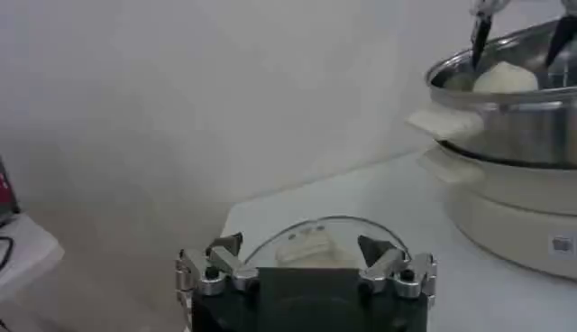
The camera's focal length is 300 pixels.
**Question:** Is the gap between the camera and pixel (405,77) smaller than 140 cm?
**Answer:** yes

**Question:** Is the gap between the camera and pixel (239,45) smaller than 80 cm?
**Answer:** yes

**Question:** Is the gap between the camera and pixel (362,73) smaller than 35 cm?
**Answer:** no

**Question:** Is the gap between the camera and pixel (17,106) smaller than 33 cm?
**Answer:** no

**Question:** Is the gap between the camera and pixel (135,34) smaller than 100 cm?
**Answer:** yes

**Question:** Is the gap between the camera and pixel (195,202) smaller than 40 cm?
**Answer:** no

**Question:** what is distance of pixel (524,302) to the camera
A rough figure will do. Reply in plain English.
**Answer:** Depth: 32 cm.

